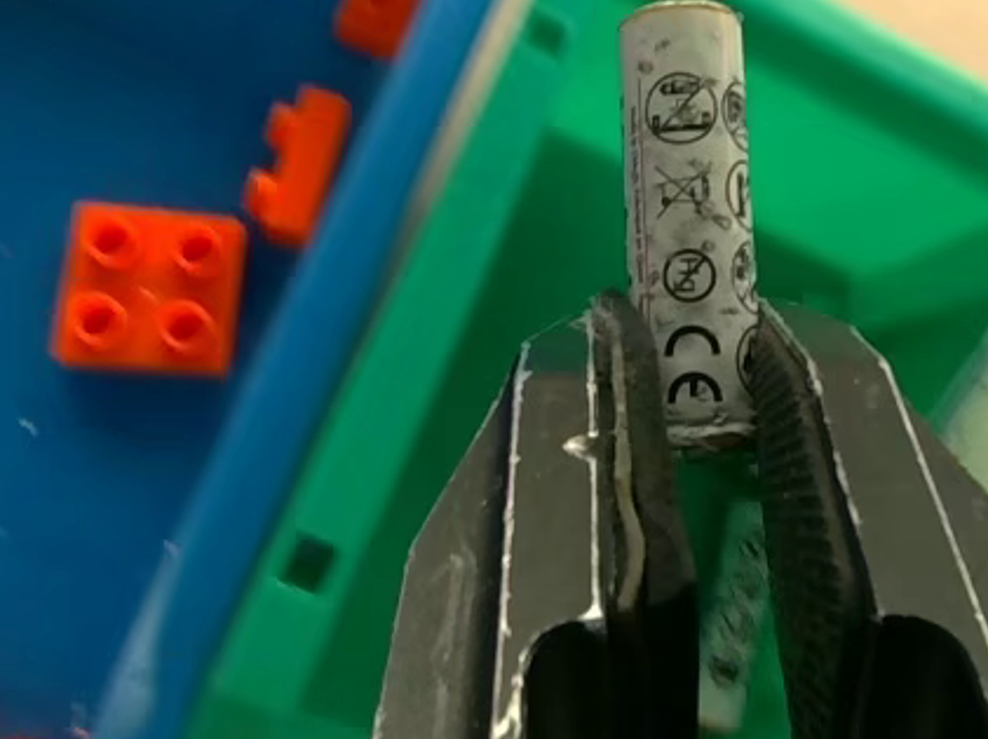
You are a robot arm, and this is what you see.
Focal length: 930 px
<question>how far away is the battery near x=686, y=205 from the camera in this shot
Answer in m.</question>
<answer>Approx. 0.100 meters.</answer>
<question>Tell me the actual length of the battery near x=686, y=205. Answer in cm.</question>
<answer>Approx. 4.9 centimeters.</answer>
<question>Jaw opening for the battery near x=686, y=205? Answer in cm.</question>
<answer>Approx. 1.3 centimeters.</answer>
